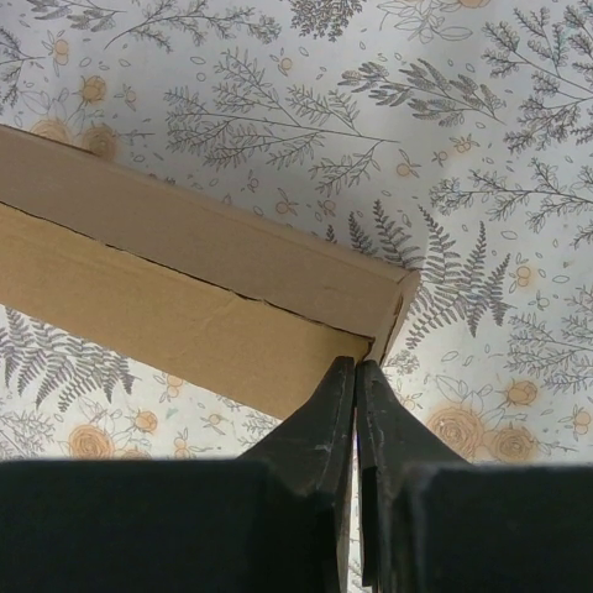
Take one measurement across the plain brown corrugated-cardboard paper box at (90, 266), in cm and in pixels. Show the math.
Physical size ≈ 6.7 cm
Opposite edges: (68, 329), (126, 169)
Apparent size = √((126 - 68)² + (329 - 169)²) = 170 px
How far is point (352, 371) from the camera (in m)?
0.133
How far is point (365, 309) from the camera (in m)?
0.187
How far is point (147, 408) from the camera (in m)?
0.417
